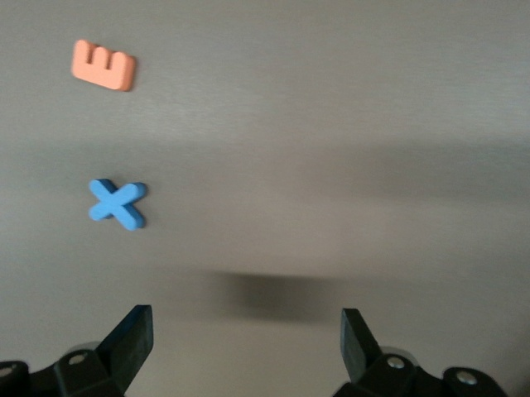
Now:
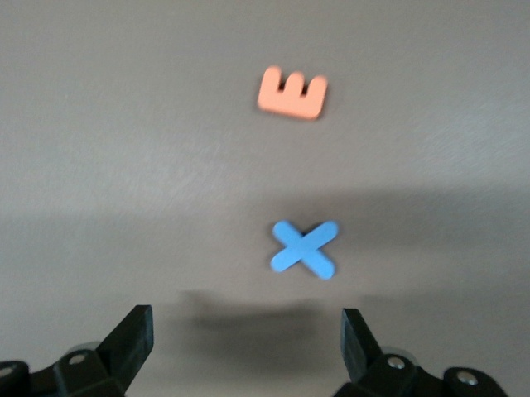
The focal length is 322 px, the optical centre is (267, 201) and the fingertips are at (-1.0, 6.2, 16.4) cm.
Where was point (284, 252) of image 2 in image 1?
[98, 206]
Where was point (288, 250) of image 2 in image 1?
[101, 204]
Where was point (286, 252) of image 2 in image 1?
[100, 206]
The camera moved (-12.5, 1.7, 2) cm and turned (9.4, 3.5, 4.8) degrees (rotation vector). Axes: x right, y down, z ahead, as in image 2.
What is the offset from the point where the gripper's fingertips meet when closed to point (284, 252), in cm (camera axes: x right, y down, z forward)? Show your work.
Match in image 1: (98, 206)
Lens distortion: small
With the camera's turn undone = (98, 206) rotated by (-9.4, -3.5, -4.8) degrees = (72, 276)
Shift in x = 72 − 284 = -212 px
Pixels from centre = 72 − 267 = -195 px
Depth = (focal length × move right − pixels from centre × move ahead) / shift = (322 × (-12.5) − (-195) × 2) / (-212) = (-4025 − (-390)) / (-212) = -3635 / (-212) = 17.1 cm
Right of the camera = (x − centre x) × depth / focal length = (284 − 267) × 17.1 / 322 = 0.9 cm
Down from the camera = (y − centre y) × depth / focal length = (252 − 201) × 17.1 / 322 = 2.7 cm
From the fingertips = (right, down, depth) − fingertips = (0.9, 2.7, 17.1) − (-1.0, 6.2, 16.4) = (1.9, -3.5, 0.7) cm
If I closed now, would that point be between the fingertips? no
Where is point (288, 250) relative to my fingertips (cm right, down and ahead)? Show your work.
Match in image 1: (101, 204)
Lens distortion: small
With the camera's turn undone = (101, 204) rotated by (-9.4, -3.5, -4.8) degrees = (75, 274)
Shift in x = 75 − 288 = -213 px
Pixels from centre = 75 − 267 = -192 px
Depth = (focal length × move right − pixels from centre × move ahead) / shift = (322 × (-12.5) − (-192) × 2) / (-213) = (-4025 − (-384)) / (-213) = -3641 / (-213) = 17.1 cm
Right of the camera = (x − centre x) × depth / focal length = (288 − 267) × 17.1 / 322 = 1.1 cm
Down from the camera = (y − centre y) × depth / focal length = (250 − 201) × 17.1 / 322 = 2.6 cm
From the fingertips = (right, down, depth) − fingertips = (1.1, 2.6, 17.1) − (-1.0, 6.2, 16.4) = (2.1, -3.6, 0.7) cm
If I closed now, would that point be between the fingertips? no
